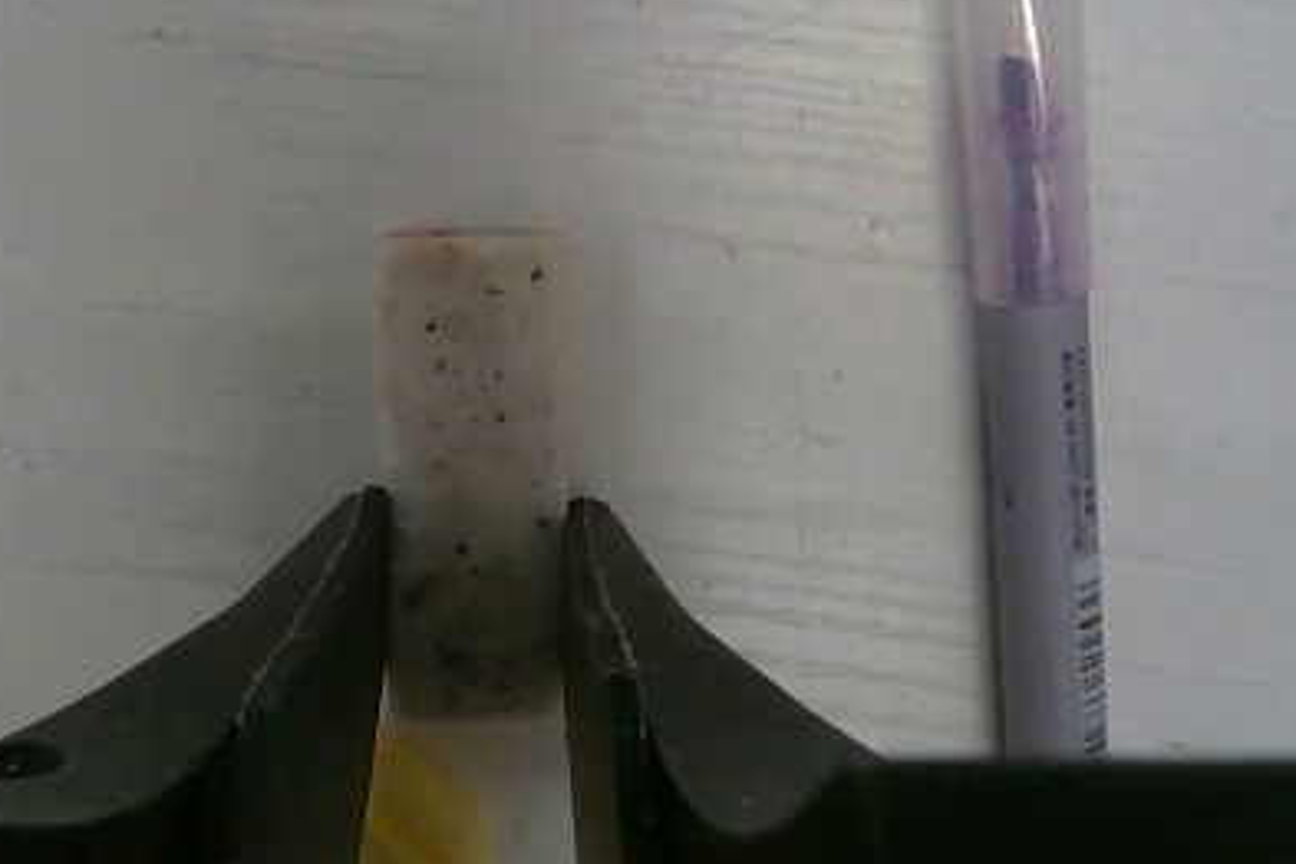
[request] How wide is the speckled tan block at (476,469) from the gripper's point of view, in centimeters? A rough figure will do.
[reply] 2 cm
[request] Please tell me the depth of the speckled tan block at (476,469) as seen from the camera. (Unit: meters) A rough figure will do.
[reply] 0.14 m
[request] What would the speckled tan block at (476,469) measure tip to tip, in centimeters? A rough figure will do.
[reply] 5 cm
